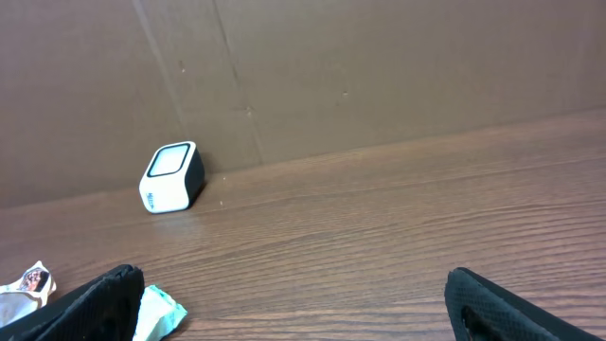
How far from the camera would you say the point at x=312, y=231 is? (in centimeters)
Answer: 41.8 cm from the camera.
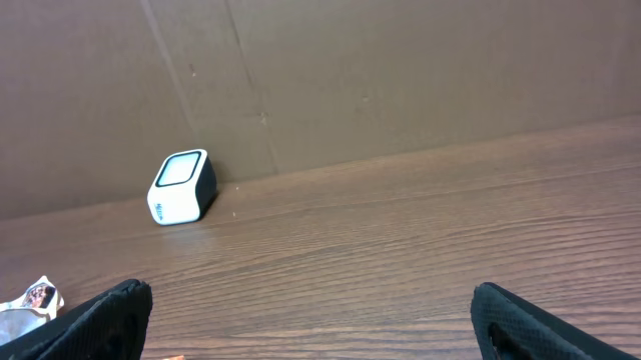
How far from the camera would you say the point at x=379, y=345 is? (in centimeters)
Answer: 27.8 cm from the camera.
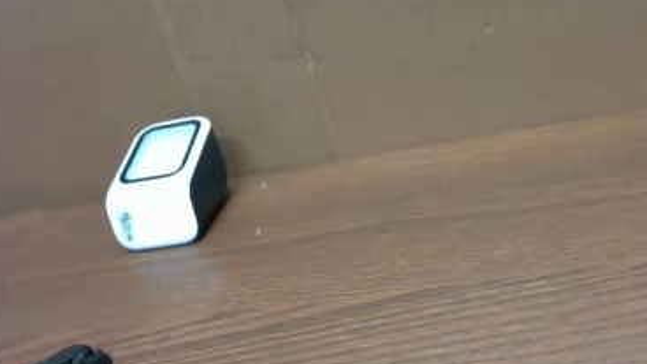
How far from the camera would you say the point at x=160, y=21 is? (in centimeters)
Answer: 64.1 cm from the camera.
